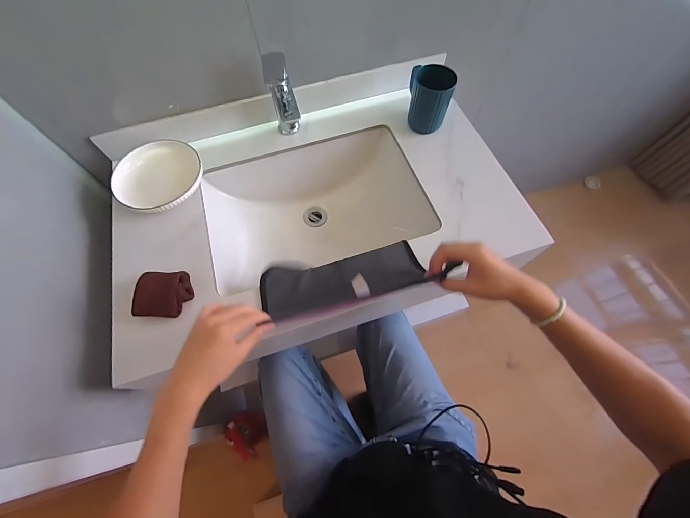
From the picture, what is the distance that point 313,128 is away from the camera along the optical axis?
2.319 ft

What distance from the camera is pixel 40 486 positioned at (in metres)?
0.41

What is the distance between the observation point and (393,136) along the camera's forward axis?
2.224ft

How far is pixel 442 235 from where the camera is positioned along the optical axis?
22.49 inches

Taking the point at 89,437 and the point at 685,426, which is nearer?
the point at 685,426

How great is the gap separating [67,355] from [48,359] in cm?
3.4

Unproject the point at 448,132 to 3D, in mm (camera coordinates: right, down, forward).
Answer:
(234, -285, 671)

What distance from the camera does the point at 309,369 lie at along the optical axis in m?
0.77

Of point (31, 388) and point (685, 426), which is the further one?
point (31, 388)

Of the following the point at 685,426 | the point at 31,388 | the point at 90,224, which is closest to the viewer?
the point at 685,426

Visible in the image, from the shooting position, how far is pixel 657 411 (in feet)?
1.10

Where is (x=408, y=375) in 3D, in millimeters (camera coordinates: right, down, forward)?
(146, 266, 678)

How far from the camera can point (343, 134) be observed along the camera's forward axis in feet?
2.36

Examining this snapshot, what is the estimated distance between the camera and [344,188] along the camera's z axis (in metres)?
0.77

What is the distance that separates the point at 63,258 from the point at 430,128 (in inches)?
30.29

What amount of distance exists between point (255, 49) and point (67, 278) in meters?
0.55

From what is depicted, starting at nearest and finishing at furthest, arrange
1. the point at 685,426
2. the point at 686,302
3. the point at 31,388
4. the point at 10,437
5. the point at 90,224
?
the point at 685,426, the point at 10,437, the point at 31,388, the point at 90,224, the point at 686,302

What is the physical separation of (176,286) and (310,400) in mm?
406

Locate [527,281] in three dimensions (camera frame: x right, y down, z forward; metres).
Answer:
(0.248, 0.030, 0.403)

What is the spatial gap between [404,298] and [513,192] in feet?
1.25

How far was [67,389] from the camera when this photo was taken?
50.3cm

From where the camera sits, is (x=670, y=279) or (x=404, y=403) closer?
(x=404, y=403)

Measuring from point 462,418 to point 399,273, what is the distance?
0.37 metres
